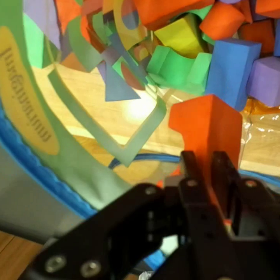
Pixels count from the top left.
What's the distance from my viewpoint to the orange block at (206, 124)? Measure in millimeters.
171 mm.
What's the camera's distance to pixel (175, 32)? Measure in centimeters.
32.3 cm.
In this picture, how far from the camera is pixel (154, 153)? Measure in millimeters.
500 mm.
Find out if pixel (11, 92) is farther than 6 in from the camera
Yes.
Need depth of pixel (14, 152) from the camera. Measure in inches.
7.0 in.
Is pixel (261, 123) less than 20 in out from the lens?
Yes.
